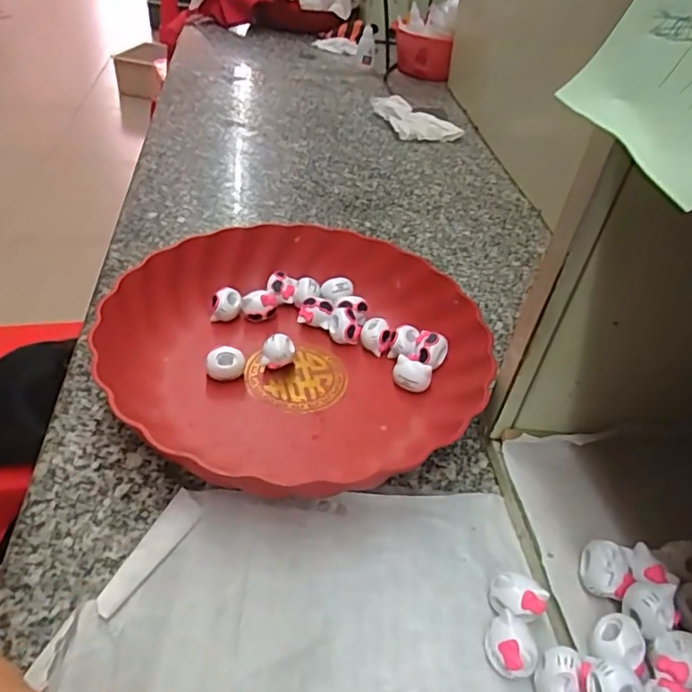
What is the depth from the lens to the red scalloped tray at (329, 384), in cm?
37.9
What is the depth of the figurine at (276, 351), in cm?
38.5
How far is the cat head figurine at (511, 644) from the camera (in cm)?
25.1
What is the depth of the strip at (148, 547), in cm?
27.6
